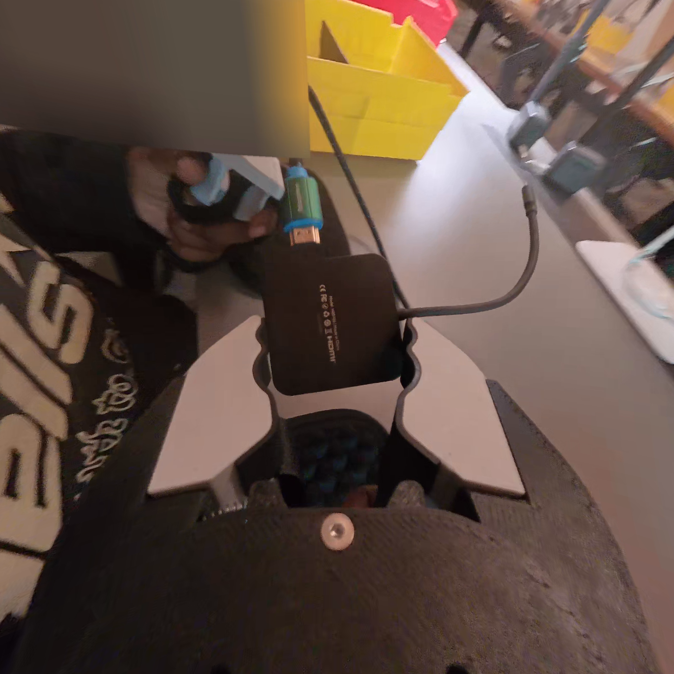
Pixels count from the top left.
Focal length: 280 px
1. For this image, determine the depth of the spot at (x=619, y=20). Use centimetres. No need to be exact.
199cm
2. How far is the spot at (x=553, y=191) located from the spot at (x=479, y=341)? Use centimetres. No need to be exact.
47cm
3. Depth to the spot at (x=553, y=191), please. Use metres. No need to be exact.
0.56m
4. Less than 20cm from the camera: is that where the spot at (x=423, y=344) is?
yes
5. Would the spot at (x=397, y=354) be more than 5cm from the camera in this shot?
yes
